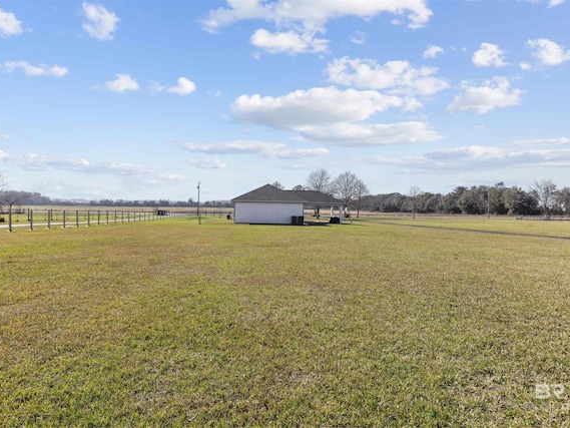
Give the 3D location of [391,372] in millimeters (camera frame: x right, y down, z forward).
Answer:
(1053, 1574, 3571)

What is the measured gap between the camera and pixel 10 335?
4228 mm

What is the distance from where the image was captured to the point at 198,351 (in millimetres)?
3922

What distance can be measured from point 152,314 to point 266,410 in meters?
2.86

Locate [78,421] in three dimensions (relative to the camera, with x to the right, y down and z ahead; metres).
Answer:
(-1.57, 1.58, 2.71)

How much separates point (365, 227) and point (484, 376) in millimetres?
27701

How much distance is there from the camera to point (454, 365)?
12.3 feet

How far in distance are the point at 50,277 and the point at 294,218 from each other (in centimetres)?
2721

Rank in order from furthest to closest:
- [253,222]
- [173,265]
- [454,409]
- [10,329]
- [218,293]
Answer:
1. [253,222]
2. [173,265]
3. [218,293]
4. [10,329]
5. [454,409]

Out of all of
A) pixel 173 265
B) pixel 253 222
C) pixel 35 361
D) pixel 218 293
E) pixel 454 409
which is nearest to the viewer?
pixel 454 409

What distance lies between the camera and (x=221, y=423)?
274cm

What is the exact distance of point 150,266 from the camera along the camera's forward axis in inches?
357

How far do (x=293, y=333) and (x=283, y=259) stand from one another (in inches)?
242

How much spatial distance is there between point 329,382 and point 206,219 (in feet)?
148

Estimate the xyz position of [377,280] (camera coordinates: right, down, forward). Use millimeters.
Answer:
(2014, 1450, 7864)

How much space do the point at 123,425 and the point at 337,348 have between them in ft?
7.58

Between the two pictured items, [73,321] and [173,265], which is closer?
[73,321]

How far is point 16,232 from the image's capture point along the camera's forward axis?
60.2 ft

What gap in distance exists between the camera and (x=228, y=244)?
14664 mm

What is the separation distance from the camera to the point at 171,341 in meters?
4.18

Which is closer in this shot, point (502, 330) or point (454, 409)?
point (454, 409)

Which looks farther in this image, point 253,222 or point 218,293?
point 253,222

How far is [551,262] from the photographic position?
11248 mm
